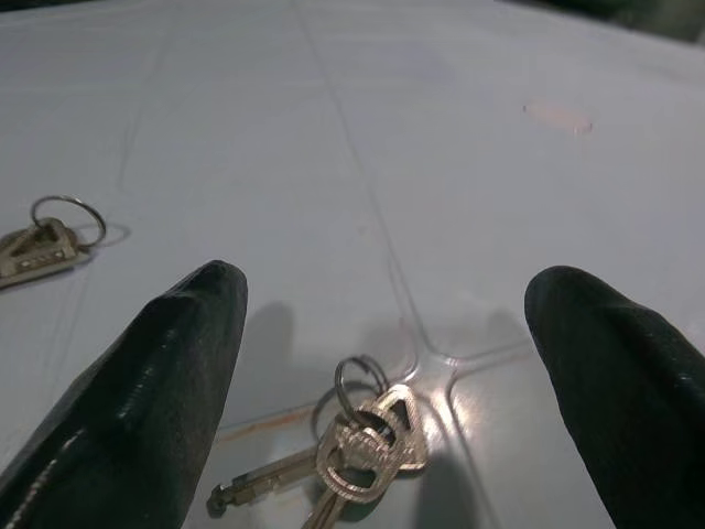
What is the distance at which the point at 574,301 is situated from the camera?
86 millimetres

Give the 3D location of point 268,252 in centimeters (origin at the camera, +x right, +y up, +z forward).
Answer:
(-3.2, 0.2, 17.0)

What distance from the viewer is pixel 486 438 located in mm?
125

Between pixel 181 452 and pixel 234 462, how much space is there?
0.165 ft

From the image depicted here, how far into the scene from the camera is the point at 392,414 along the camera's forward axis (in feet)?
0.403

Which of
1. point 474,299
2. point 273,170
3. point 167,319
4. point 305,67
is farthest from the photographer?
point 305,67

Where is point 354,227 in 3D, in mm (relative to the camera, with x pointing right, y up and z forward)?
(0, 13, 189)

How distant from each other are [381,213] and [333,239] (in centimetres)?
3.0

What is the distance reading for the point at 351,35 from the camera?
0.404 metres

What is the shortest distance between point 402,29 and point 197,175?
1.099 ft

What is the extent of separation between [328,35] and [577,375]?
38.6 centimetres

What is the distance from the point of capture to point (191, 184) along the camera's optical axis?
0.644 ft

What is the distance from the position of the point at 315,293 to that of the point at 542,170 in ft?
0.536

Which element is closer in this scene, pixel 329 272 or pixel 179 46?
pixel 329 272

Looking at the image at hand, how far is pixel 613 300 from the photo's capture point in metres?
0.080

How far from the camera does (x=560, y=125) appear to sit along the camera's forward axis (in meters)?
0.307

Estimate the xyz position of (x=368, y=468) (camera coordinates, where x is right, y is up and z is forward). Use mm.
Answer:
(4, -53, 112)

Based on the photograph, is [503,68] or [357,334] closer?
[357,334]

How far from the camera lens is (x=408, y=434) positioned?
0.122 meters

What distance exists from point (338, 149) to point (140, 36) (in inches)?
8.18

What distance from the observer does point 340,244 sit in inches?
7.08

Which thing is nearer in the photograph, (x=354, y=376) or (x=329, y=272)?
(x=354, y=376)

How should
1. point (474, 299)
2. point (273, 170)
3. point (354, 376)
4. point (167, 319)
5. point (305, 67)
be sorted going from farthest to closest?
point (305, 67), point (273, 170), point (474, 299), point (354, 376), point (167, 319)
